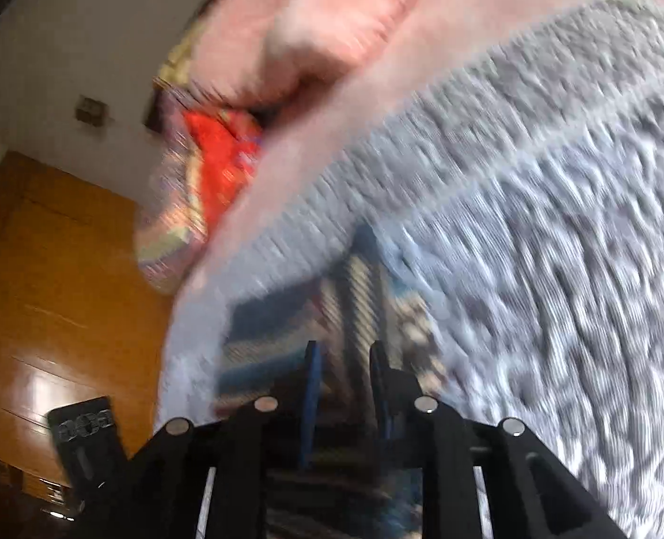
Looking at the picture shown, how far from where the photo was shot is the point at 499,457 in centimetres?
5.6

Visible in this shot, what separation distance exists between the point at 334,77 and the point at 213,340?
580 mm

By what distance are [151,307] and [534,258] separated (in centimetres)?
228.5

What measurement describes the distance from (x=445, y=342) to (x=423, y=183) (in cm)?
15.1

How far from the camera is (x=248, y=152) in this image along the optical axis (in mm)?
755

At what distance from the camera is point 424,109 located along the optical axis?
0.293m

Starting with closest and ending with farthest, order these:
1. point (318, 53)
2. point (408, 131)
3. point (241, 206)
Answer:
point (408, 131) → point (318, 53) → point (241, 206)

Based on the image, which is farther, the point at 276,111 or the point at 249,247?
the point at 276,111

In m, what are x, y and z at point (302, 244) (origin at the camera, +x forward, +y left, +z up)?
(0.396, 0.040, 0.034)

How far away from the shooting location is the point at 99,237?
1717 mm

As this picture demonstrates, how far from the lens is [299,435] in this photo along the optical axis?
0.240ft

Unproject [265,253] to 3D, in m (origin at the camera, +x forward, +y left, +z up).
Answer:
(0.479, 0.111, 0.026)

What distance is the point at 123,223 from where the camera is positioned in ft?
6.266

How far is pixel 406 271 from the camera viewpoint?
240 millimetres

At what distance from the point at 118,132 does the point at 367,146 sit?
2.022 meters

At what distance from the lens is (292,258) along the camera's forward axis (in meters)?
0.405

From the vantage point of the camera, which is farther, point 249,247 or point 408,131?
point 249,247

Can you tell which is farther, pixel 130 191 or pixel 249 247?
pixel 130 191

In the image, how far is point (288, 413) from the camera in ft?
0.249

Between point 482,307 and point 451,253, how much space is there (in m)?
0.053

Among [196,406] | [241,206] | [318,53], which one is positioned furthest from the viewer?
[241,206]

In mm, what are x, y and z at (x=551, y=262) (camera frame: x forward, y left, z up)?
(147, -139, 6)

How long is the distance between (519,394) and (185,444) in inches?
6.81
